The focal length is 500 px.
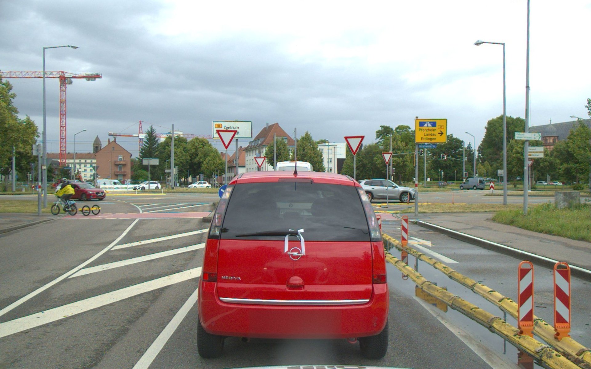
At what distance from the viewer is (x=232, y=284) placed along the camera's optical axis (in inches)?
154

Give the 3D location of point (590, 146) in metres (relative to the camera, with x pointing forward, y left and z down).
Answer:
(23.04, -13.43, -1.54)

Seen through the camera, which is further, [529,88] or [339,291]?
[529,88]

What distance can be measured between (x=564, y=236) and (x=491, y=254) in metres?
3.26

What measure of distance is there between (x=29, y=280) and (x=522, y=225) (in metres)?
14.0

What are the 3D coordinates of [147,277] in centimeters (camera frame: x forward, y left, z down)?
(804, 247, 149)

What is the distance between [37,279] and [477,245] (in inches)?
399

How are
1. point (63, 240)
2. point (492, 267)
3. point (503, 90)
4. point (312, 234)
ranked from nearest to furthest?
point (312, 234), point (492, 267), point (63, 240), point (503, 90)

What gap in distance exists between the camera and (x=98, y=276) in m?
8.36

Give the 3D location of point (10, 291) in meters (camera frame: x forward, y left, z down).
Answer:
(7.28, 4.24, 1.53)

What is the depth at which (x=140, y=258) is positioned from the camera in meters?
10.3

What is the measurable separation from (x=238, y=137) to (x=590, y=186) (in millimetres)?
16296

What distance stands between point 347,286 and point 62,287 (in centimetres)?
528

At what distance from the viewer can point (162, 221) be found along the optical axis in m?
20.0

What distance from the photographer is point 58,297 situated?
6.83 m

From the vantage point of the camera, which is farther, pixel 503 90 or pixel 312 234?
pixel 503 90

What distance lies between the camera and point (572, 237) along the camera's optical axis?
12.9 m

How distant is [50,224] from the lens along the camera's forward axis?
20233 millimetres

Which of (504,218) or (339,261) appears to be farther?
(504,218)

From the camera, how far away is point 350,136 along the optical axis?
766 inches

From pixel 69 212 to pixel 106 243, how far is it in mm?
14041

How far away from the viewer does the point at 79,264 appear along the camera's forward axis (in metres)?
9.66

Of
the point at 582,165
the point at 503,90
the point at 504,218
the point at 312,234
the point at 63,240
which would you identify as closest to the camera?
the point at 312,234
